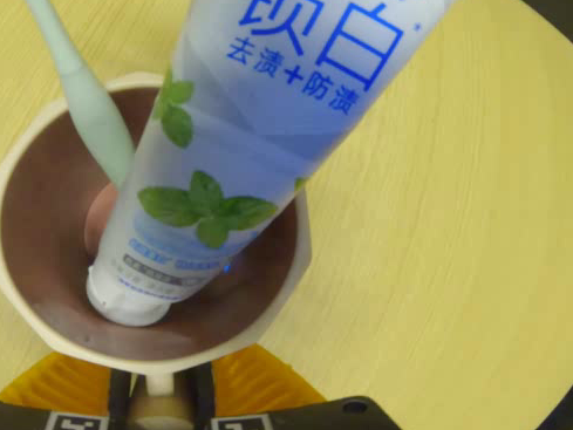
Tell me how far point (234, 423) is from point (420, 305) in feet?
0.627

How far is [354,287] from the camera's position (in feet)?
0.720

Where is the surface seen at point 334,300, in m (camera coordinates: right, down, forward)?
(0.030, 0.056, 0.215)

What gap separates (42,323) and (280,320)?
14.4cm

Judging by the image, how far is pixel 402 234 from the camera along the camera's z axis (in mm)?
231

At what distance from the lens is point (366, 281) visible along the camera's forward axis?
22.2 cm

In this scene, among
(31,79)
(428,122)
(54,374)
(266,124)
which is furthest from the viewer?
(428,122)

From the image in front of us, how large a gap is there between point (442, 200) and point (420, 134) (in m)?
0.052

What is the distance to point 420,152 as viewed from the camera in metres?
0.241

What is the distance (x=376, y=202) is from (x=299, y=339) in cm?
10.0

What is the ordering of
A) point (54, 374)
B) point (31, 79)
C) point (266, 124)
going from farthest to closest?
1. point (31, 79)
2. point (54, 374)
3. point (266, 124)

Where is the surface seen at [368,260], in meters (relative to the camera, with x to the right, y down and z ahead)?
(0.051, 0.032, 0.223)

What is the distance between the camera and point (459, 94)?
0.260 meters

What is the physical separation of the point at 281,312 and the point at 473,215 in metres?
0.157

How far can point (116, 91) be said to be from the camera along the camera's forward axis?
99 mm

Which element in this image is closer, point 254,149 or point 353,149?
point 254,149

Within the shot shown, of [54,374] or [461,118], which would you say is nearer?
[54,374]

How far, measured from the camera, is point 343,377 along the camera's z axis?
0.706ft

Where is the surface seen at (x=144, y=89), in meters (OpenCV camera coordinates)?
(-0.043, -0.044, 0.104)

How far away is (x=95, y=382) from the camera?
0.275 feet

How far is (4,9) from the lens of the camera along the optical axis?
16.0 centimetres

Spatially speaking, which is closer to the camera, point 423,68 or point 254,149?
point 254,149

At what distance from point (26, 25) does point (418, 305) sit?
33.0cm
